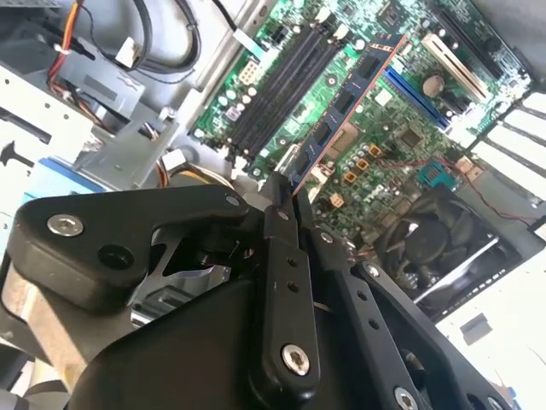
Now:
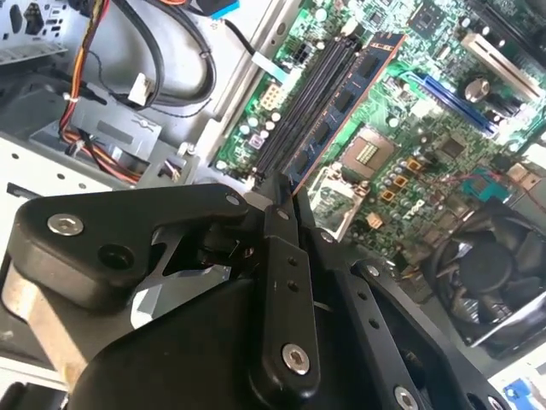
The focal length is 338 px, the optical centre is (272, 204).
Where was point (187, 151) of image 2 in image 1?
[168, 116]
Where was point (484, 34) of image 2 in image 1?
[440, 36]
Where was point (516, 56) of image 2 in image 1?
[468, 60]
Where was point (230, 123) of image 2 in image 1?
[210, 94]
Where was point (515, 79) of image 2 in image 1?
[466, 80]
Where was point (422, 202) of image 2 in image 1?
[382, 187]
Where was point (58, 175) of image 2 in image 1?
[45, 104]
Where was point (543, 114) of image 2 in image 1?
[490, 115]
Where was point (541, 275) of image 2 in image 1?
[468, 246]
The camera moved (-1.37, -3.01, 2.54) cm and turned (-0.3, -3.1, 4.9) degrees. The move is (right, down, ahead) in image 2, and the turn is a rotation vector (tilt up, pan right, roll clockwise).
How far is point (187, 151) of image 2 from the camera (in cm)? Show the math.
Match in image 1: (168, 116)
Lens distortion: small
Corrected for the turn = (168, 116) rotated by (0.3, 3.1, -4.9) degrees = (181, 124)
Parallax in y = 124 − 151 = -27 px
Pixels from centre = 124 − 204 = -80 px
Depth = (focal length × move down − pixels from centre × move ahead) / parallax = (338 × (-3.01) − (-80) × 2.54) / (-27) = (-1017.38 − (-203.2)) / (-27) = -814.18 / (-27) = 30.2 cm
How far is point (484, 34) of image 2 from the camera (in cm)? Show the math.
Match in image 1: (440, 36)
Lens distortion: small
Corrected for the turn = (440, 36) rotated by (0.3, 3.1, -4.9) degrees = (448, 14)
Parallax in x = 448 − 484 = -36 px
Pixels from centre = 448 − 272 = 176 px
Depth = (focal length × move right − pixels from centre × move ahead) / parallax = (338 × (-1.37) − 176 × 2.54) / (-36) = (-463.06 − 447.04) / (-36) = -910.1 / (-36) = 25.3 cm
